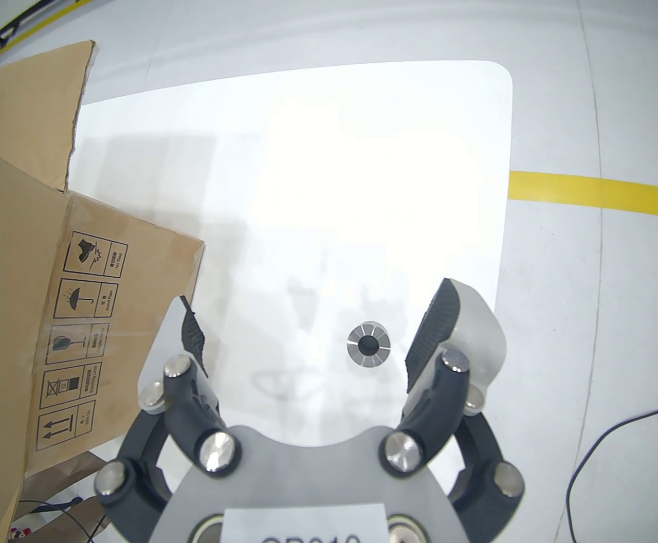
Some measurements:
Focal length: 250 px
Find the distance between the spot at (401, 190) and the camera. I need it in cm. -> 27.4 cm
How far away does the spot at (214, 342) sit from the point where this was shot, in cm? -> 31.3 cm
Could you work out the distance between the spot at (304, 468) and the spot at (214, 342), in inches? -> 11.5 in
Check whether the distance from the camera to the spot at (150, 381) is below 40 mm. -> Nope
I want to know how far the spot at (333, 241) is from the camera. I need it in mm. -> 288 mm
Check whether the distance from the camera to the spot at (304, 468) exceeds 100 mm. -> Nope
